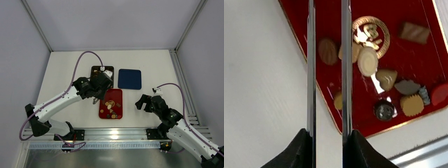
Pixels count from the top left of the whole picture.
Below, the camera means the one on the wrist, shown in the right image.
1. So how far is point (x=427, y=134) from point (x=425, y=88) (inches)?
2.8
2. Tell me how far into the scene point (x=378, y=4) sits, measured from the camera. In inches, please.
12.6
3. Distance of point (x=334, y=59) from the lens (inches)?
12.6
4. Give the depth of point (x=427, y=134) relative to the camera. In inches, please.
14.0
5. Estimate the distance between the camera and point (x=425, y=88). In inches, please.
13.2
6. Find the depth of point (x=331, y=56). In inches, please.
12.6
